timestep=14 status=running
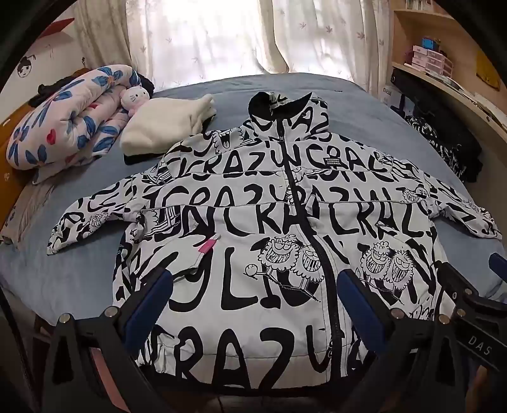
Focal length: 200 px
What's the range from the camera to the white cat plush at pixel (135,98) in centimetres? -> Approx. 71.2 centimetres
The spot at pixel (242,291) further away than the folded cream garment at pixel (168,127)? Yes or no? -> No
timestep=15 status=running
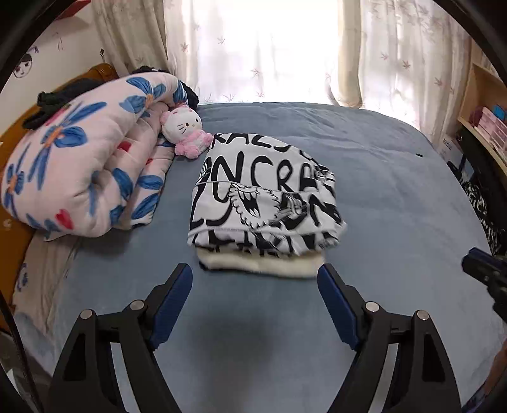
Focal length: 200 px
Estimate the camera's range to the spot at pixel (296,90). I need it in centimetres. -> Approx. 84.9 centimetres
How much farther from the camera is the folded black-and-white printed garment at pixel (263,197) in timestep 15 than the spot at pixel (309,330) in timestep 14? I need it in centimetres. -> 16.4 centimetres
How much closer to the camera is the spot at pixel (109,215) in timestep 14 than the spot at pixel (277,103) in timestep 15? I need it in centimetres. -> 58.4 centimetres
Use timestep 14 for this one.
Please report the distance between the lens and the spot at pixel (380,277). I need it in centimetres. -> Approx. 23.5 centimetres
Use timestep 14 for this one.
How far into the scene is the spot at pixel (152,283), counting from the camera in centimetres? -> Approx. 8.6 centimetres
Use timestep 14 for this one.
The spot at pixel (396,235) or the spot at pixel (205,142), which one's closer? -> The spot at pixel (396,235)
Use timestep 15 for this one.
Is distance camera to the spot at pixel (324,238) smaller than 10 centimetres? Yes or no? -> No
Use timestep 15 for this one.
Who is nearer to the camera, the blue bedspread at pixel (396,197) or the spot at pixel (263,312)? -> The spot at pixel (263,312)
